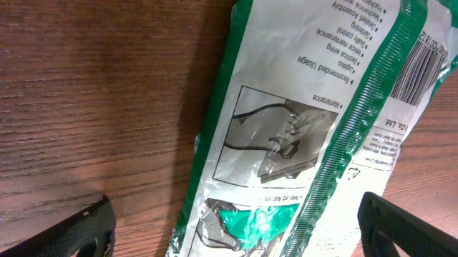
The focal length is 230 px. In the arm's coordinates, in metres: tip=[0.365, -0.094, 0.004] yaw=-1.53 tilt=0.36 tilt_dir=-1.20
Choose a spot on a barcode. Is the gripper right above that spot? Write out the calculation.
Barcode: pixel (417, 78)
Where the gripper would land: (224, 205)
Error right in the picture ≈ 0.100 m
Error up in the picture ≈ 0.050 m
Picture right, in the arm's axes = (cos(yaw), sin(yaw)) = (cos(-1.53), sin(-1.53)) = (0.041, -0.999)
Picture up, in the arm's axes = (-sin(yaw), cos(yaw)) = (0.999, 0.041)
Move = error right · picture right + error up · picture up = 0.100 · (0.041, -0.999) + 0.050 · (0.999, 0.041) = (0.054, -0.098) m
Goal = tip + move = (0.365, -0.094) + (0.054, -0.098) = (0.419, -0.192) m
Distance to move = √(0.054² + (-0.098)²) = 0.112 m
Lined up (within 0.02 m)? 0.112 ≥ 0.02, so no
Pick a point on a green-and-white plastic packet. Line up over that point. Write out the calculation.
Green-and-white plastic packet: pixel (338, 66)
Where the gripper would land: (224, 205)
Error right in the picture ≈ 0.046 m
Error up in the picture ≈ 0.057 m
Picture right, in the arm's axes = (cos(yaw), sin(yaw)) = (cos(-1.53), sin(-1.53)) = (0.041, -0.999)
Picture up, in the arm's axes = (-sin(yaw), cos(yaw)) = (0.999, 0.041)
Move = error right · picture right + error up · picture up = 0.046 · (0.041, -0.999) + 0.057 · (0.999, 0.041) = (0.059, -0.044) m
Goal = tip + move = (0.365, -0.094) + (0.059, -0.044) = (0.424, -0.138) m
Distance to move = √(0.059² + (-0.044)²) = 0.074 m
Lined up already (within 0.02 m)? 0.074 ≥ 0.02, so no
